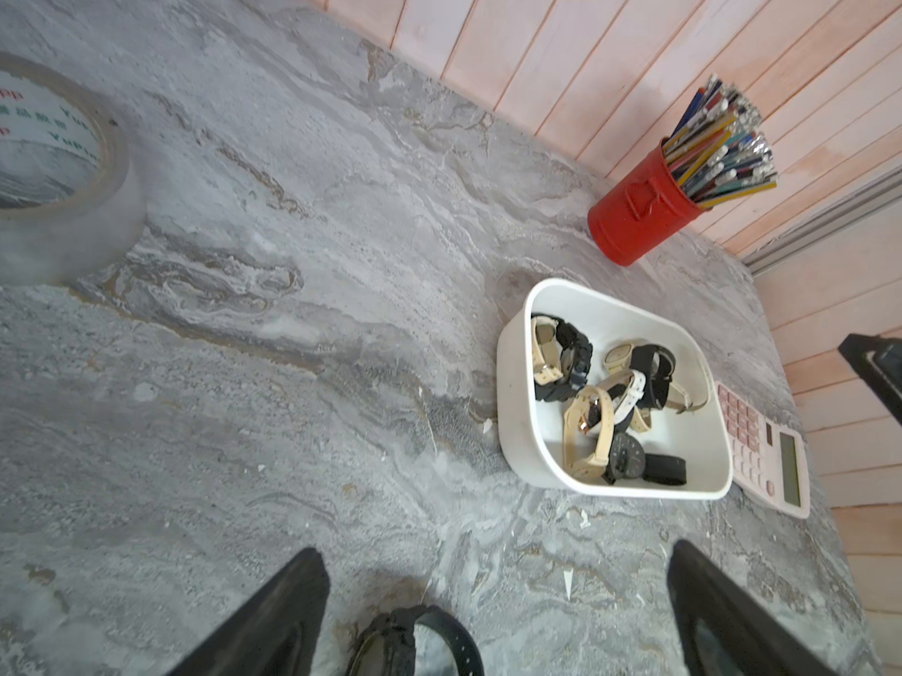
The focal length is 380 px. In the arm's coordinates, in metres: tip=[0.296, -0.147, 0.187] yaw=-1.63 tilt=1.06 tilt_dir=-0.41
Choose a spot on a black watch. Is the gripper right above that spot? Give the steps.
Black watch: at (406, 640)
Spot straight below the gripper: (345, 560)
Error right in the image ≈ 0.026 m
Error up in the image ≈ -0.034 m
Image right, in the arm's axes = (cos(yaw), sin(yaw)) = (cos(-1.63), sin(-1.63)) = (-0.059, -0.998)
Image up, in the arm's axes = (-sin(yaw), cos(yaw)) = (0.998, -0.059)
Move = error right * image right + error up * image up = 0.026 * (-0.059, -0.998) + (-0.034) * (0.998, -0.059) = (-0.035, -0.024) m
Target = tip + move = (0.296, -0.147) + (-0.035, -0.024) = (0.261, -0.171) m
Length of the move = sqrt((-0.035)^2 + (-0.024)^2) = 0.042 m
Lined up (within 0.02 m)? 0.042 >= 0.02, so no
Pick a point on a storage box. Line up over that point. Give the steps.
Storage box: at (512, 403)
Spot straight below the gripper: (345, 560)
Error right in the image ≈ 0.094 m
Error up in the image ≈ 0.096 m
Image right, in the arm's axes = (cos(yaw), sin(yaw)) = (cos(-1.63), sin(-1.63)) = (-0.059, -0.998)
Image up, in the arm's axes = (-sin(yaw), cos(yaw)) = (0.998, -0.059)
Move = error right * image right + error up * image up = 0.094 * (-0.059, -0.998) + 0.096 * (0.998, -0.059) = (0.090, -0.099) m
Target = tip + move = (0.296, -0.147) + (0.090, -0.099) = (0.386, -0.246) m
Length of the move = sqrt(0.090^2 + (-0.099)^2) = 0.134 m
Lined up to begin with (within 0.02 m)? 0.134 >= 0.02, so no
